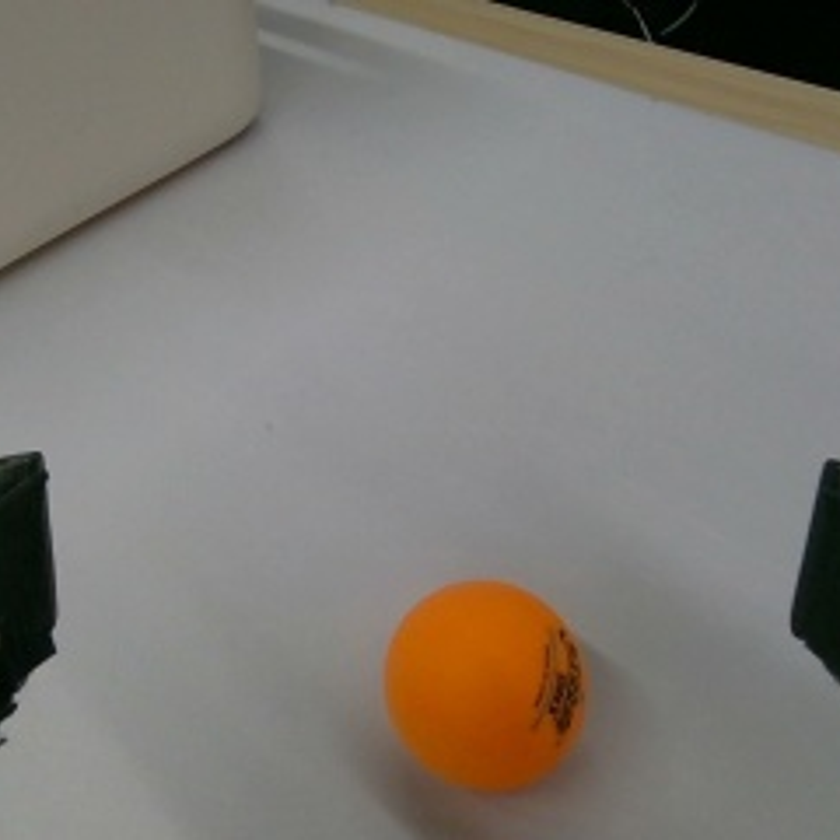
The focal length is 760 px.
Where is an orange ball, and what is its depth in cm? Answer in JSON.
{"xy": [484, 673], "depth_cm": 14.0}
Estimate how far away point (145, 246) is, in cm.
29.2
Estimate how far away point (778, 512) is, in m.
0.193
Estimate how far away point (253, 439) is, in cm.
22.5
